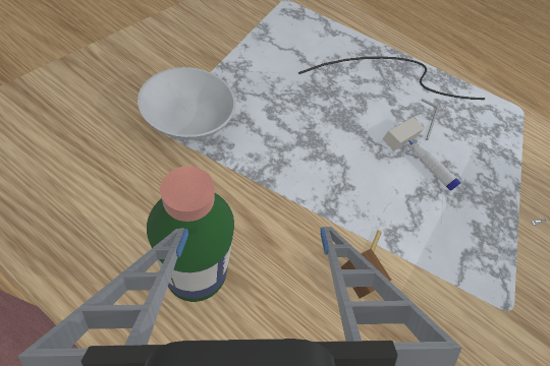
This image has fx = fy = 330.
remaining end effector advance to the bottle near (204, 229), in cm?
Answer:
2.5 cm more.
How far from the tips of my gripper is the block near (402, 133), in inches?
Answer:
13.6 in, roughly.
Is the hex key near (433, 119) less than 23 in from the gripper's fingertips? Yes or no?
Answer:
yes
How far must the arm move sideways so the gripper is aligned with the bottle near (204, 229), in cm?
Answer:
Approximately 3.3 cm to the left.
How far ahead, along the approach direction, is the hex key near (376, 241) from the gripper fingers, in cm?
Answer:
Roughly 15.6 cm.
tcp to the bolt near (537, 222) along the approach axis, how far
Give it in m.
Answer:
Approximately 0.208 m.
